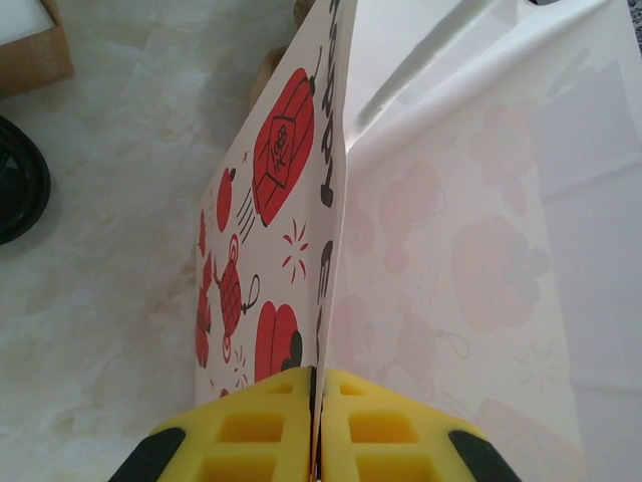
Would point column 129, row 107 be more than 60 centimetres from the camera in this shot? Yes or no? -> No
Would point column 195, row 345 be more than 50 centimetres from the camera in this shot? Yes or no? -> No
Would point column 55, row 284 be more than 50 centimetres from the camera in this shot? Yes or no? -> No
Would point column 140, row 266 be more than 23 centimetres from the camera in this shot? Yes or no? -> Yes
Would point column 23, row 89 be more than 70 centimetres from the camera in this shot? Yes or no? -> No
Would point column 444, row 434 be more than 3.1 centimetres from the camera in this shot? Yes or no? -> Yes
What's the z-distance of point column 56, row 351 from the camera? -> Approximately 27.1 centimetres
